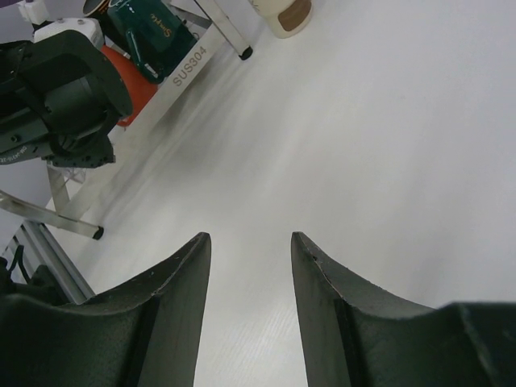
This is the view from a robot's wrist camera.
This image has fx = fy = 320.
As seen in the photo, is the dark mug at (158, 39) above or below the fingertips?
above

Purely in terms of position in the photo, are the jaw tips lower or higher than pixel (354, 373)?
higher

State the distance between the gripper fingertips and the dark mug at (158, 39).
0.40 meters

